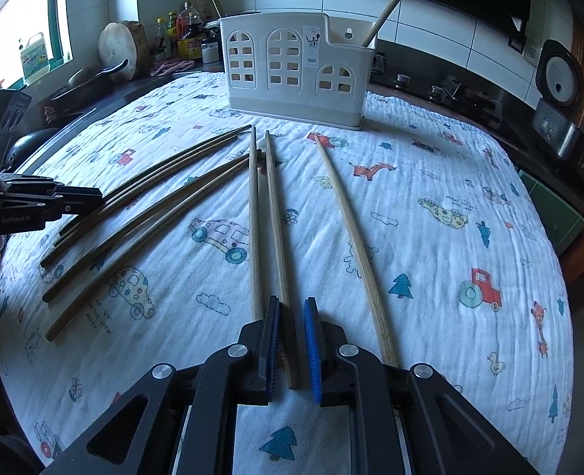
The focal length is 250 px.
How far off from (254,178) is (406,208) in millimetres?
126

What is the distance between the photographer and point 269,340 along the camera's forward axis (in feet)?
0.265

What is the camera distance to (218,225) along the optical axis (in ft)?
0.541

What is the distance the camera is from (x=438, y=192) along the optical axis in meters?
0.202

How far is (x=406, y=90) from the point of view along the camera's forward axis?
523 millimetres

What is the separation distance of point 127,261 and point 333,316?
0.140 metres

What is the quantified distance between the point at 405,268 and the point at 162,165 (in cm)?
23.1

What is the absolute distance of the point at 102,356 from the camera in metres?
0.099

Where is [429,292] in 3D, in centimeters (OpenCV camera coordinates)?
(8.7, 3.4, 13.5)

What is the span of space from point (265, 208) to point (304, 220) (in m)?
0.030

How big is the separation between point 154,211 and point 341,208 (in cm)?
14.3

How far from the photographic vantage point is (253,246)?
0.152 meters

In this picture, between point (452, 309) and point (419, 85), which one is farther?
point (419, 85)

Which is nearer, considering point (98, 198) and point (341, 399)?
point (341, 399)

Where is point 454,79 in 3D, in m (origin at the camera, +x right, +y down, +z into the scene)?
(0.597, -0.584, 0.606)

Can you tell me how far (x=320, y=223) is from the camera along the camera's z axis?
16.7cm

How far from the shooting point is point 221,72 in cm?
49.9

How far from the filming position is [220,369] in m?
0.063

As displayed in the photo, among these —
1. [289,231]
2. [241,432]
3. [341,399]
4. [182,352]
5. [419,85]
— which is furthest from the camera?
[419,85]

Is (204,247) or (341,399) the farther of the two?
(204,247)

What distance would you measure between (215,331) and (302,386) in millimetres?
52

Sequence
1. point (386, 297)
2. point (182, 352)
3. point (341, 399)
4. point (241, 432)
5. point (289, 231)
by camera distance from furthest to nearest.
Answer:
point (289, 231) > point (386, 297) > point (182, 352) > point (241, 432) > point (341, 399)

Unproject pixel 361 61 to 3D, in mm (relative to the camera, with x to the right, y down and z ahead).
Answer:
(76, -193, 210)
